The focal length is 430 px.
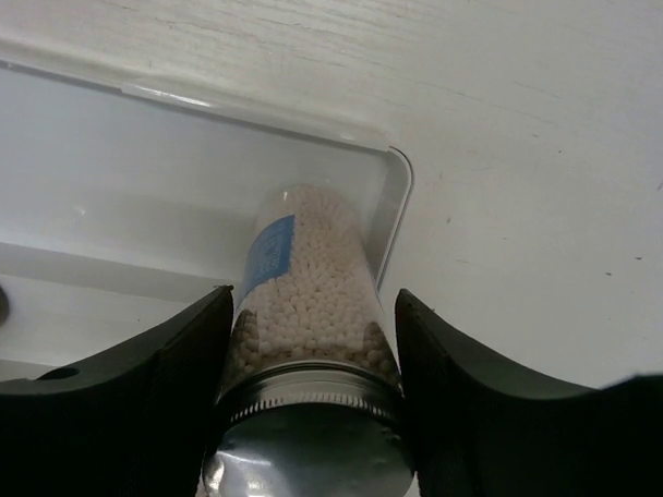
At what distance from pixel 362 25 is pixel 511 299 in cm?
19.7

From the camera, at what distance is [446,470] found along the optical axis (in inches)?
3.17

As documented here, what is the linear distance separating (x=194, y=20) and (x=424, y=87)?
120 millimetres

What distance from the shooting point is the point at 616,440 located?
0.04 m

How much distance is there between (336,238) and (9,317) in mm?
208

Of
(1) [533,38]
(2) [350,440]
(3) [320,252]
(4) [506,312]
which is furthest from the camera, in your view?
(4) [506,312]

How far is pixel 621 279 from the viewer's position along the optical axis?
11.57 inches

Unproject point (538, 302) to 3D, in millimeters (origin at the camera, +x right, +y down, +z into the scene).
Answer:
(143, 37, 294)

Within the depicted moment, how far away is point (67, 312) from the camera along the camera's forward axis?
25.1 cm

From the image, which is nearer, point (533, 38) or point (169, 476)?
point (169, 476)

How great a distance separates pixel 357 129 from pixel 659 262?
23.3cm

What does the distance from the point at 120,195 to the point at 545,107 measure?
0.24 meters

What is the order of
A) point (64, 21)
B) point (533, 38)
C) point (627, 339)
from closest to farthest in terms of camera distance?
point (64, 21)
point (533, 38)
point (627, 339)

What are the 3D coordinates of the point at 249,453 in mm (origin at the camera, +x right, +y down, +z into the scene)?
(-20, 50, 103)

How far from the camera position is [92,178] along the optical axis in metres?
0.22

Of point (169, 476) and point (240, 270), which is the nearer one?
point (169, 476)

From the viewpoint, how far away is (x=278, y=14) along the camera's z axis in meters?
0.21

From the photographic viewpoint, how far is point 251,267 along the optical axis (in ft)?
0.57

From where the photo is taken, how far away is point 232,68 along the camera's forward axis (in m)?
0.21

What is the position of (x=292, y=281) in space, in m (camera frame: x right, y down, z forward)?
(-0.013, 0.012, 0.148)

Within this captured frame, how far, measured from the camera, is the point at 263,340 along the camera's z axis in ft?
0.40

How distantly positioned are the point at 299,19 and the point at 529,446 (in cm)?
21.1

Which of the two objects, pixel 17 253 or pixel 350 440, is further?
pixel 17 253
